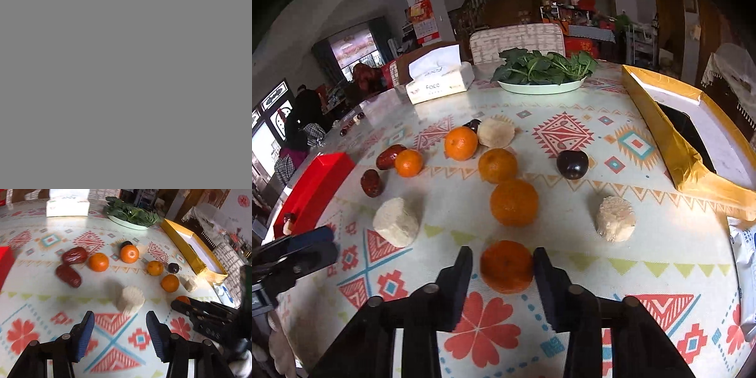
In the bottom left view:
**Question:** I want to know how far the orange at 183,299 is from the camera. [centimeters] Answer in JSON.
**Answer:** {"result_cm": 18.7}

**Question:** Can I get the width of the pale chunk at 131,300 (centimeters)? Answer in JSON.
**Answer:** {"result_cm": 3.1}

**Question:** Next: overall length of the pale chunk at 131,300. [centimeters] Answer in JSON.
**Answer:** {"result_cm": 4.4}

